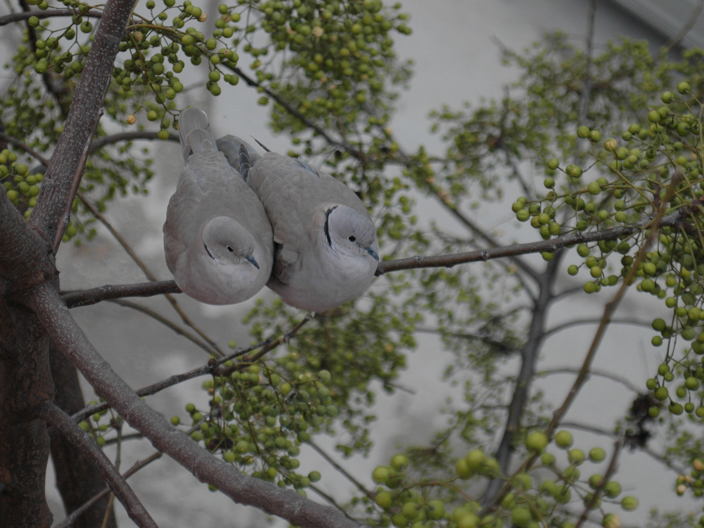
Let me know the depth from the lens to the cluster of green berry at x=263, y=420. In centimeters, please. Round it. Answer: 98 cm from the camera.
